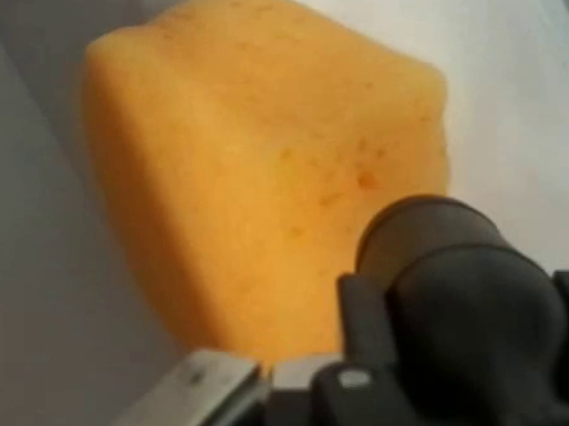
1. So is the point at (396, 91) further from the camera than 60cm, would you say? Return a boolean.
False
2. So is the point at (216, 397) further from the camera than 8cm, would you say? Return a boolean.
True
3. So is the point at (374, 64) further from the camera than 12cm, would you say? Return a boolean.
True
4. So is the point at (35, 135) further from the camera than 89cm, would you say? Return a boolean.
False
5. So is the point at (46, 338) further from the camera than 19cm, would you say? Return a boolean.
True
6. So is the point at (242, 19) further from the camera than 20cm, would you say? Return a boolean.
True
